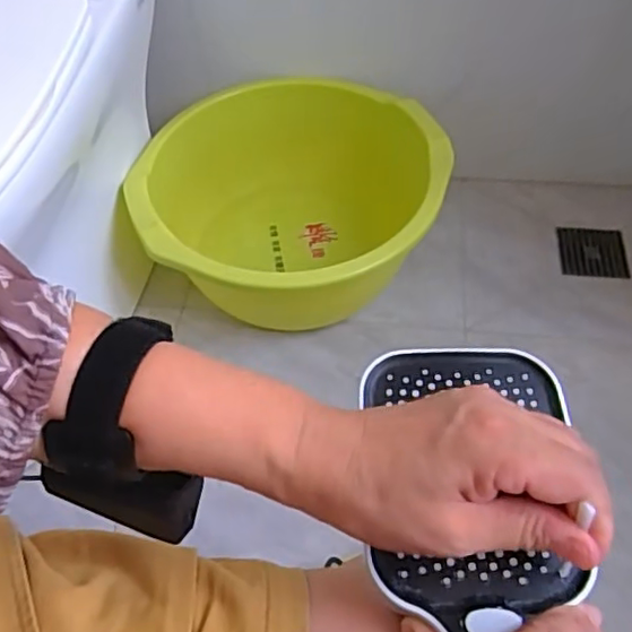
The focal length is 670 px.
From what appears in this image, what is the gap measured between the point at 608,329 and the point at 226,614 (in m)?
0.781

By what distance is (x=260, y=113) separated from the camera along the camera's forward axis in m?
1.016

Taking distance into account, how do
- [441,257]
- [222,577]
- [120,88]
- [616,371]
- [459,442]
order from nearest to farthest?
[459,442] → [222,577] → [120,88] → [616,371] → [441,257]

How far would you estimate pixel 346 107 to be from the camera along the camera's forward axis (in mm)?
994

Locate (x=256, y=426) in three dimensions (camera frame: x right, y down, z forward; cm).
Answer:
(-2.3, 4.3, 25.7)

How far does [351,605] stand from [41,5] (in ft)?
2.112

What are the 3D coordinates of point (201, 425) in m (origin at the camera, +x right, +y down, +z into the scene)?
(-0.044, 0.042, 0.254)

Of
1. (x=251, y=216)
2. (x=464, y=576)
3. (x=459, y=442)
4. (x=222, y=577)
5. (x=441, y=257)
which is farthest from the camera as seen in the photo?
(x=251, y=216)

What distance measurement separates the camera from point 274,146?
104.1 cm

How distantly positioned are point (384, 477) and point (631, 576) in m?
0.623

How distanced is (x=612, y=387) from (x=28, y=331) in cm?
80.4

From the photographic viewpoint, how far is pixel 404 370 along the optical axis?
333mm

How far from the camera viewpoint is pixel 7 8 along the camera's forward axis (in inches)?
26.70

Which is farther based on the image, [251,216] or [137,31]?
[251,216]

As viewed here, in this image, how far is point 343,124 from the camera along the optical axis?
3.306 feet

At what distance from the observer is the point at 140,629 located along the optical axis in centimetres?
28.9

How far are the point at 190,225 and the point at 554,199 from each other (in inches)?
23.30

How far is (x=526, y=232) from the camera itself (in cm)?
105.1

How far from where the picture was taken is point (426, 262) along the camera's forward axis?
37.89 inches

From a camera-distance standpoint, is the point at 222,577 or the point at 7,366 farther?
the point at 222,577

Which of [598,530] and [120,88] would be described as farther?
[120,88]

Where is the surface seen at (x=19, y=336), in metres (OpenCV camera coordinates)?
(-0.109, 0.007, 0.243)
